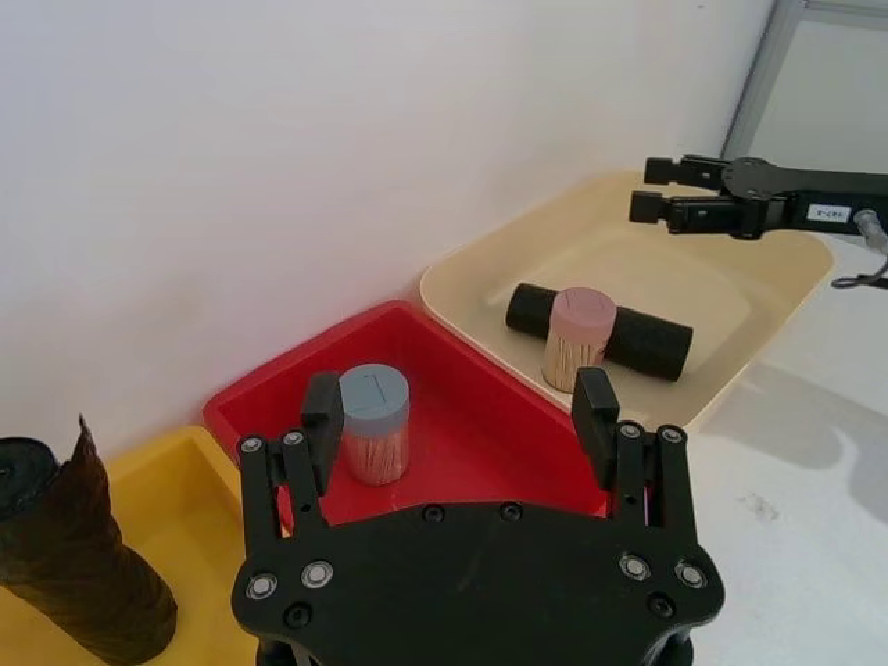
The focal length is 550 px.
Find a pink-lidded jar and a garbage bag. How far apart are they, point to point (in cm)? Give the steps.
Pink-lidded jar: at (576, 335), depth ≈ 45.5 cm
Garbage bag: at (648, 343), depth ≈ 48.9 cm
Gap across the image ≈ 7.4 cm
Depth gap = 48.9 - 45.5 = 3.4 cm
Total distance = √(gap across the image² + depth gap²) = √(7.4² + 3.4²) = 8.1 cm
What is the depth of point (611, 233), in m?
0.678
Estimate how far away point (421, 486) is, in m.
0.404
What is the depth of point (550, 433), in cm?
37.3
